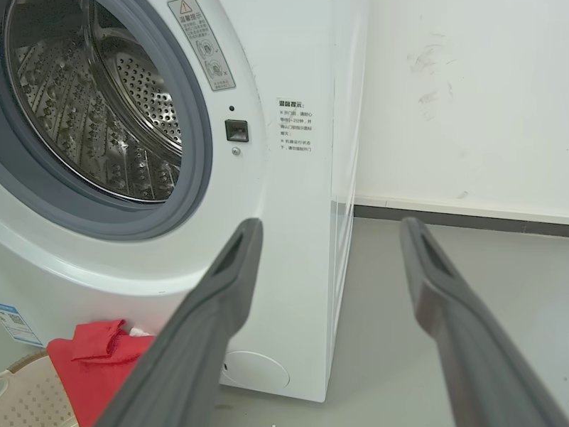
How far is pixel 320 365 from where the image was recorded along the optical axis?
1.711 feet

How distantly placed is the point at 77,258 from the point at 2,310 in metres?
0.245

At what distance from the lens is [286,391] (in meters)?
0.584

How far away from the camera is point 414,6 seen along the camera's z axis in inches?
29.11

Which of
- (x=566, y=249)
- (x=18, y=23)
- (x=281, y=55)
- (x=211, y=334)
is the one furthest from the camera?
(x=566, y=249)

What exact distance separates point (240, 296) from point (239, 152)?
0.986 ft

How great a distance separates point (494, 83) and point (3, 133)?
0.937 meters

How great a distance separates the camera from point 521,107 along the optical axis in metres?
0.776

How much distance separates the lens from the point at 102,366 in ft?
1.743

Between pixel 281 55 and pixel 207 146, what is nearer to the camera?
pixel 281 55

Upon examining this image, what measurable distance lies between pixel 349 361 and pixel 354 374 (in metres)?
0.028

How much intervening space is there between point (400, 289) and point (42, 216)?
70.1cm

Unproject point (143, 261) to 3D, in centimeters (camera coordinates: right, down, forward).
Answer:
(-19.6, 6.7, 51.4)

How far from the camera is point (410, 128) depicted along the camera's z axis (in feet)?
2.918

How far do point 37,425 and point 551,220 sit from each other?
1.206 m

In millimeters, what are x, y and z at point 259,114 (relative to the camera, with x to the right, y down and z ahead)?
(-24, -98, 345)

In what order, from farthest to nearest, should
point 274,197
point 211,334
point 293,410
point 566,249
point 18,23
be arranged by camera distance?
point 566,249 → point 293,410 → point 18,23 → point 274,197 → point 211,334

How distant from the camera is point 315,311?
45.6 centimetres

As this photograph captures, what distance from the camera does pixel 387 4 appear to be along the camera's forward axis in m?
0.755

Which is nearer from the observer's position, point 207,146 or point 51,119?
point 207,146

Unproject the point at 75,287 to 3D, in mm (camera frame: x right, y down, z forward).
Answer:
(-310, 110, 554)

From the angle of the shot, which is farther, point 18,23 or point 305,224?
point 18,23

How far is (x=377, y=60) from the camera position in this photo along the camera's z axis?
0.828 metres
